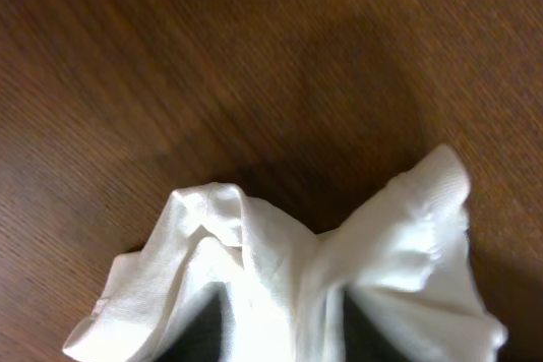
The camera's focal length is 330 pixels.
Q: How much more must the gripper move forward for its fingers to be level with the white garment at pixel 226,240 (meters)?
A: Something like 0.026 meters.
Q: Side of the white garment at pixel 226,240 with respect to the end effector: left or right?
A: Left, I think.
